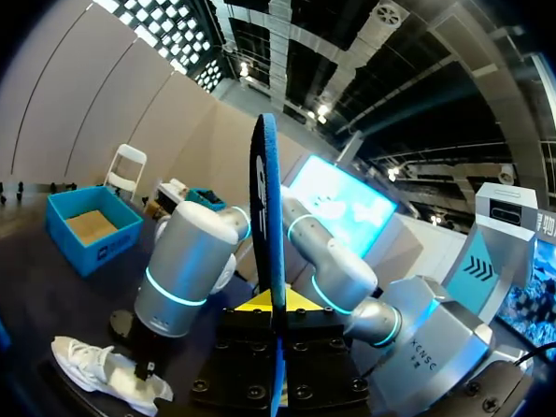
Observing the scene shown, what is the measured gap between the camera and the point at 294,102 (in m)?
6.738

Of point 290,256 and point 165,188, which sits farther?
point 290,256

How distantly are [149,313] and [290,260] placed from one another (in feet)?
6.739

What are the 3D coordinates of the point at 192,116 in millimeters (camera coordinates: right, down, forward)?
(-1185, -1284, 2360)

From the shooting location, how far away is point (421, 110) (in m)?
2.902

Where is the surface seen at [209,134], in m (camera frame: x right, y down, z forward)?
(-0.928, -1.012, 2.446)

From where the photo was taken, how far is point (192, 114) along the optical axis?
7.635ft

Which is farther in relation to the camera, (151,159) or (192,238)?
(151,159)

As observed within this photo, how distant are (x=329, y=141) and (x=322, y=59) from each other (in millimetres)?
3489

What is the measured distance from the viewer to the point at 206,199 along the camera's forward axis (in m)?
1.732

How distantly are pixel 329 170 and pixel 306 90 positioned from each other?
5223mm

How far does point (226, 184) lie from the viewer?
2429mm

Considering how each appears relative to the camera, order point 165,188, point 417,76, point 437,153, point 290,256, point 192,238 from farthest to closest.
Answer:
1. point 437,153
2. point 417,76
3. point 290,256
4. point 165,188
5. point 192,238

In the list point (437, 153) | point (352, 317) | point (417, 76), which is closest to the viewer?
point (352, 317)

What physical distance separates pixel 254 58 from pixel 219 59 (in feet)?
4.686

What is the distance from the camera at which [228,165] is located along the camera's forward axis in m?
2.423

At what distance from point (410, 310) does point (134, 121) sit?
9.316 ft

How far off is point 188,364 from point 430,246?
319.8cm

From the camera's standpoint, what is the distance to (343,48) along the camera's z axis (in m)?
2.744

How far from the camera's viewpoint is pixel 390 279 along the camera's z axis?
7.594 ft

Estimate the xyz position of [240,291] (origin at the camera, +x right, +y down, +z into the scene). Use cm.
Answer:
(-20.8, 45.5, 101.1)

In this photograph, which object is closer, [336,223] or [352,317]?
[352,317]

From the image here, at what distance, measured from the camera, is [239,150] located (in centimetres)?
240.3
